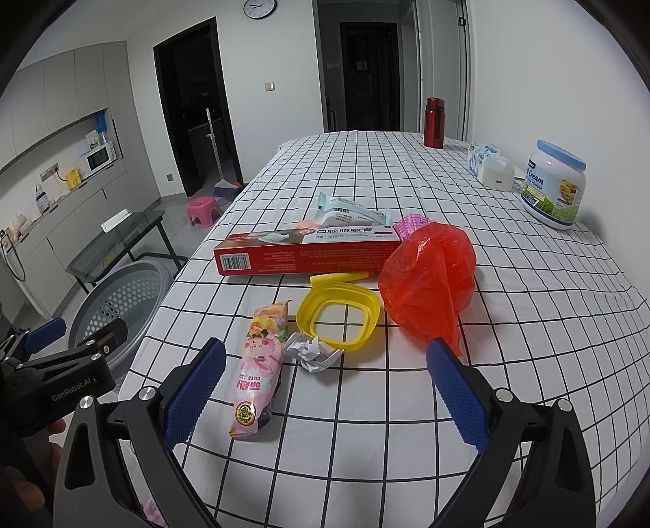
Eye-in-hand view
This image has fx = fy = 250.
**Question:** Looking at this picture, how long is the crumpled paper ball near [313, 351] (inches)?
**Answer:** around 1.6 inches

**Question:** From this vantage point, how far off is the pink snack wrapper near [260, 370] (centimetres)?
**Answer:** around 18.5 centimetres

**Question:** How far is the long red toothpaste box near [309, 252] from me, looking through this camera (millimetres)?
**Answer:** around 263 millimetres

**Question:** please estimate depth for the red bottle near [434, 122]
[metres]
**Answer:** around 0.672 metres

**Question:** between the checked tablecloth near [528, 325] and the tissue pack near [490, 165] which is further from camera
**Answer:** the tissue pack

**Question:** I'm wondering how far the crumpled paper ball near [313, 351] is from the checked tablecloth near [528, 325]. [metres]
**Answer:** around 0.233 metres

